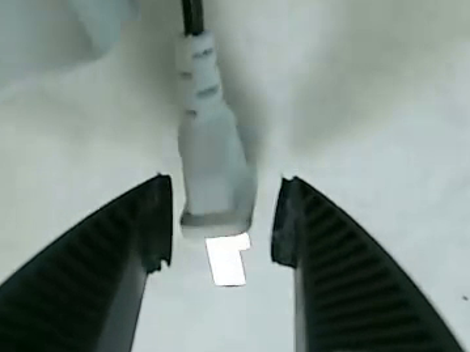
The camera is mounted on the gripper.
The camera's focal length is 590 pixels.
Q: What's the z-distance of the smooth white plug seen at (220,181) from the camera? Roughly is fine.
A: 5 in
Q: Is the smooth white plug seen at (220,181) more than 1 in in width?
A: No
